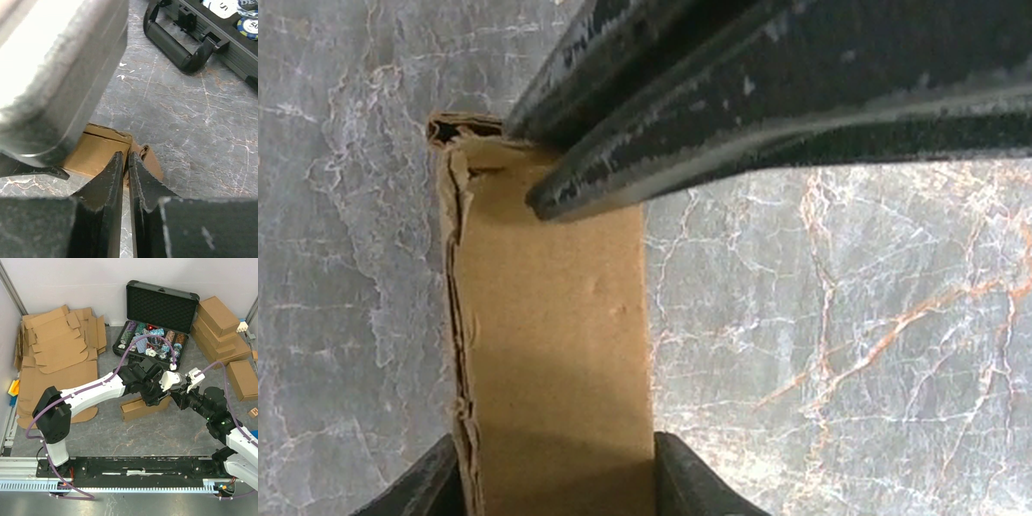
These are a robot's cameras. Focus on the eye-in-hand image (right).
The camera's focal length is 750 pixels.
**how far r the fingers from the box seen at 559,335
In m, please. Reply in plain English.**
Measured at the fingertips, my distance to the box seen at 559,335 is 0.039 m.

